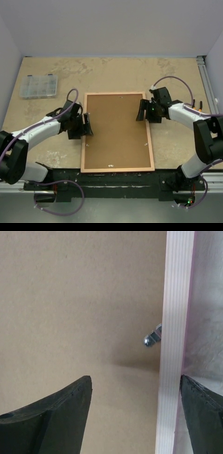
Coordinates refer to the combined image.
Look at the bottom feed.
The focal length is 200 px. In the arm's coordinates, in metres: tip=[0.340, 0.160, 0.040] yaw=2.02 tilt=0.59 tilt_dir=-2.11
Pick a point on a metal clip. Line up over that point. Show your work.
Metal clip: at (152, 336)
Where the gripper would land: (143, 366)
Gap right in the picture ≈ 0.008 m
Gap up in the picture ≈ 0.027 m
Picture right, in the arm's axes = (cos(yaw), sin(yaw)) = (cos(2.02), sin(2.02)) = (-0.434, 0.901)
Picture up, in the arm's axes = (-sin(yaw), cos(yaw)) = (-0.901, -0.434)
Move = gap right × picture right + gap up × picture up = 0.008 × (-0.434, 0.901) + 0.027 × (-0.901, -0.434) = (-0.028, -0.005) m
Target = tip + move = (0.340, 0.160) + (-0.028, -0.005) = (0.312, 0.155) m
Length of the move = √((-0.028)² + (-0.005)²) = 0.028 m
Already lined up (within 0.02 m)? 0.028 ≥ 0.02, so no
